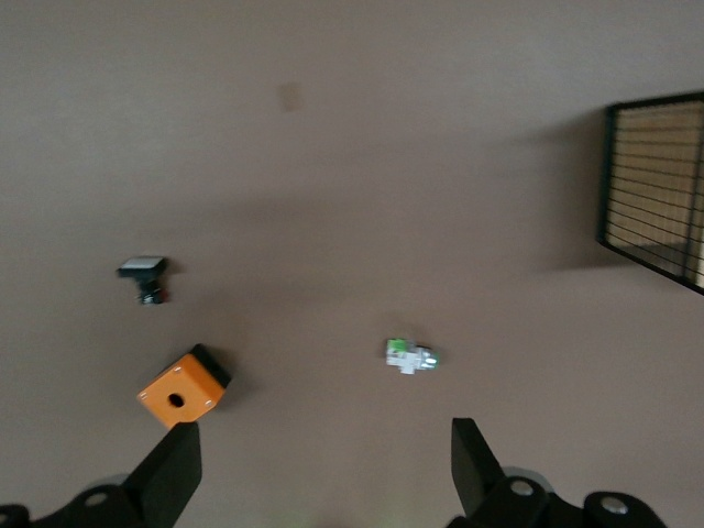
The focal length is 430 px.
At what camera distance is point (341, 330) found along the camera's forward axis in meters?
0.569

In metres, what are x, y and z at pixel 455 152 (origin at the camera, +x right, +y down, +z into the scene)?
(0.116, -0.134, 0.490)

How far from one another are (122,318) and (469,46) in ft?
1.825

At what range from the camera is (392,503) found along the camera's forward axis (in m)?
0.654

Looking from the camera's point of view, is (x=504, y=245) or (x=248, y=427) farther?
(x=248, y=427)

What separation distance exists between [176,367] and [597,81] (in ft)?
1.940

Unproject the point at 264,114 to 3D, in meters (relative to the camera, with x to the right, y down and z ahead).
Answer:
(-0.105, -0.178, 0.491)

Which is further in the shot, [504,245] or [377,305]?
[377,305]

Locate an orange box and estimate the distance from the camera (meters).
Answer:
(184, 387), 0.536 meters

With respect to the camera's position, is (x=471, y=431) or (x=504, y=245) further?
(x=504, y=245)

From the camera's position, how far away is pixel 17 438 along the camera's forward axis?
0.663 metres

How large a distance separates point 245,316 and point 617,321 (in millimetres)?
482

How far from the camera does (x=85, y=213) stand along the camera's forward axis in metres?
0.542

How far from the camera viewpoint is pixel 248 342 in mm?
584

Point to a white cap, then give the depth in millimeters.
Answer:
(144, 274), 530 millimeters

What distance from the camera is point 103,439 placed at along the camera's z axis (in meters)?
0.653

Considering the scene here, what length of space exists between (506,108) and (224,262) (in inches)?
15.16

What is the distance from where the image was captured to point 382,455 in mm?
627

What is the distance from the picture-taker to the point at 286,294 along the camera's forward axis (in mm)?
558
